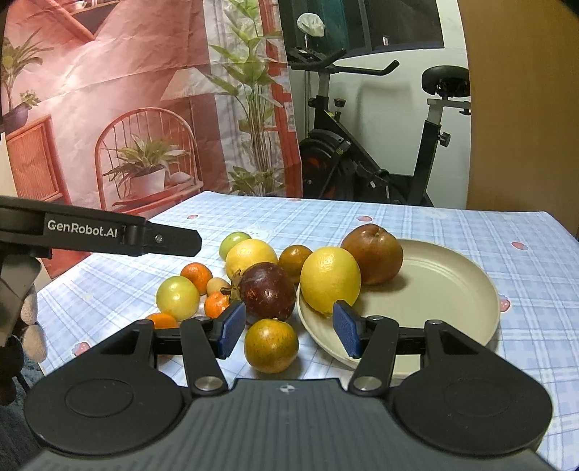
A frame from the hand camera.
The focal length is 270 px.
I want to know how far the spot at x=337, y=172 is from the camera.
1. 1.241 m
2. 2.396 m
1. 1.241 m
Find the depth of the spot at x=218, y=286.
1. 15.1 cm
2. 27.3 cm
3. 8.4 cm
2. 27.3 cm
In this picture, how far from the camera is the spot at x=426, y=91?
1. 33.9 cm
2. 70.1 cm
2. 70.1 cm
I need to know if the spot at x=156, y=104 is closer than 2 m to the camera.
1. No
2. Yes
2. Yes
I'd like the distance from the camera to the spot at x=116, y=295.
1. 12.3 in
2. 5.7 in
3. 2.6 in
1. 12.3 in
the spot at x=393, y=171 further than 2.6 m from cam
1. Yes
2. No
2. No
